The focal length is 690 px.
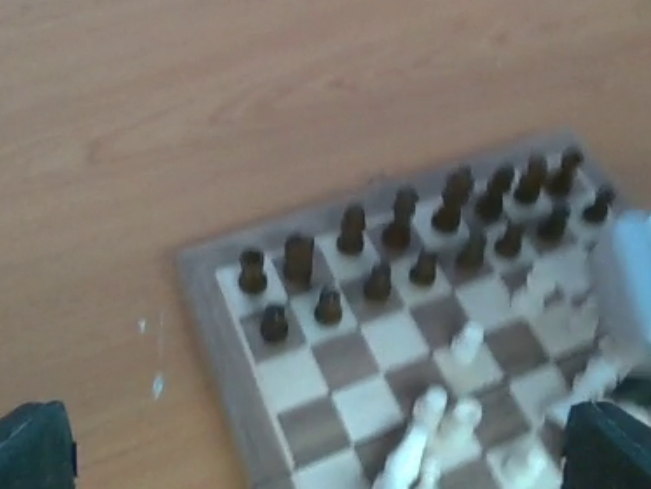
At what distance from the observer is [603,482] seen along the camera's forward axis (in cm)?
8.0

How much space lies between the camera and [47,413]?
8.7 centimetres

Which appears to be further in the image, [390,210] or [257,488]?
[390,210]

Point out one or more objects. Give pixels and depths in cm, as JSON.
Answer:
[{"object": "board", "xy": [219, 355], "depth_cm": 37.5}]

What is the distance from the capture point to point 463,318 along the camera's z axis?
1.299ft

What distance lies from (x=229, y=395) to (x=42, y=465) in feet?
0.94

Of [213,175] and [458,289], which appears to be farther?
[213,175]

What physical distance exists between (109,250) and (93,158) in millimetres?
78

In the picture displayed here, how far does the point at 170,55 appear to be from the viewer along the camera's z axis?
1.726 feet

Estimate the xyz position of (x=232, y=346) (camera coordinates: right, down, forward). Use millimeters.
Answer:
(-51, 55, 378)

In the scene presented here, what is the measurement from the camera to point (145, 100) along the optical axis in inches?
19.69

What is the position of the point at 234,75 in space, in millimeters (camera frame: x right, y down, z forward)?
(-70, -130, 519)

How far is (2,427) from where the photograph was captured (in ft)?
0.26

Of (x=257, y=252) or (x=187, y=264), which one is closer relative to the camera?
(x=257, y=252)

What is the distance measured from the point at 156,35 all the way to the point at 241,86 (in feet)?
0.30

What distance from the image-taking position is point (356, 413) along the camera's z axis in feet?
1.19

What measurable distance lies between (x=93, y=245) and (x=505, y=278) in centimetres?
25.7

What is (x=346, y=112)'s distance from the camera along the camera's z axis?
506 millimetres
